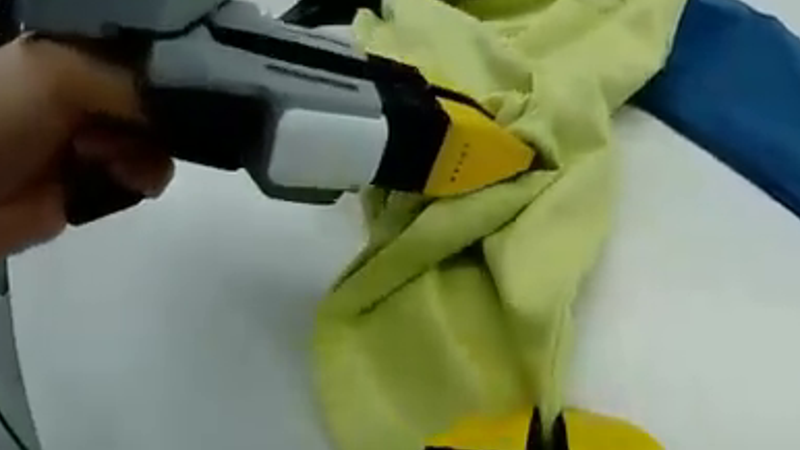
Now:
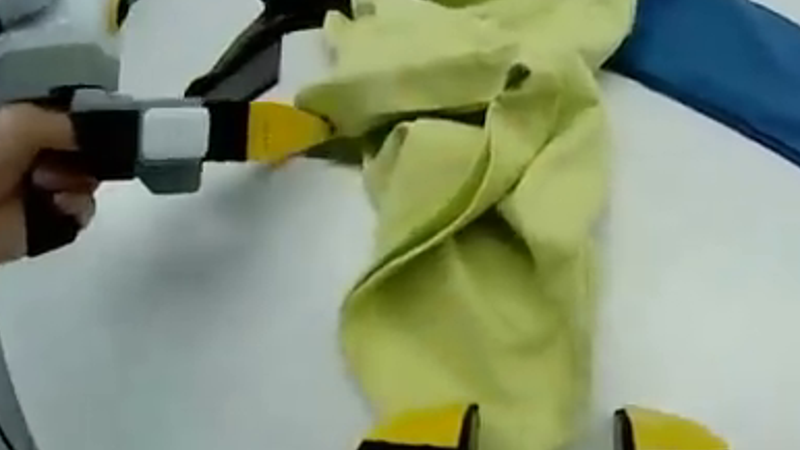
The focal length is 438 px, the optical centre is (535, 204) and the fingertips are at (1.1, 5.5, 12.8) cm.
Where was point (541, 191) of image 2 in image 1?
[531, 234]
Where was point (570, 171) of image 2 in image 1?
[566, 215]
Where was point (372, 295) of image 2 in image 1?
[345, 318]
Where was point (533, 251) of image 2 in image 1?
[511, 302]
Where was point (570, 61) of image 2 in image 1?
[589, 93]
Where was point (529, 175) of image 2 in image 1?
[522, 217]
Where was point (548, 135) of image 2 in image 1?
[550, 175]
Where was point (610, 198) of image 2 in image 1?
[607, 249]
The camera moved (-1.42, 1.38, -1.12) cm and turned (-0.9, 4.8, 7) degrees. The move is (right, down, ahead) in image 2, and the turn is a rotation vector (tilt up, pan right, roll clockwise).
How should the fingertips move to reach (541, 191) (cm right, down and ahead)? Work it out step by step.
Same point in image 1: (531, 234)
Lens distortion: small
Corrected for the turn = (531, 234) rotated by (0.9, -4.8, -7) degrees = (498, 230)
Shift in x = 498 − 541 = -43 px
Pixels from centre = 498 − 535 = -37 px
Depth = (focal length × move right − pixels from centre × move ahead) ÷ shift = (438 × (-1.42) − (-37) × (-1.12)) ÷ (-43) = (-621.96 − 41.44) ÷ (-43) = -663.4 ÷ (-43) = 15.4 cm
Right of the camera = (x − centre x) × depth ÷ focal length = (541 − 535) × 15.4 ÷ 438 = 0.2 cm
Down from the camera = (y − centre y) × depth ÷ focal length = (191 − 204) × 15.4 ÷ 438 = -0.5 cm
From the fingertips = (right, down, depth) − fingertips = (0.2, -0.5, 15.4) − (1.1, 5.5, 12.8) = (-0.9, -6.0, 2.6) cm
Would closing now pinch that exact spot? no
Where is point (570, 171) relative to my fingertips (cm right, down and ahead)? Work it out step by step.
Same point in image 1: (566, 215)
Lens distortion: small
Corrected for the turn = (566, 215) rotated by (0.9, -4.8, -7) degrees = (530, 206)
Shift in x = 530 − 570 = -40 px
Pixels from centre = 530 − 535 = -5 px
Depth = (focal length × move right − pixels from centre × move ahead) ÷ shift = (438 × (-1.42) − (-5) × (-1.12)) ÷ (-40) = (-621.96 − 5.6) ÷ (-40) = -627.56 ÷ (-40) = 15.7 cm
Right of the camera = (x − centre x) × depth ÷ focal length = (570 − 535) × 15.7 ÷ 438 = 1.3 cm
Down from the camera = (y − centre y) × depth ÷ focal length = (171 − 204) × 15.7 ÷ 438 = -1.2 cm
From the fingertips = (right, down, depth) − fingertips = (1.3, -1.2, 15.7) − (1.1, 5.5, 12.8) = (0.2, -6.7, 2.9) cm
Would closing now pinch that exact spot? no
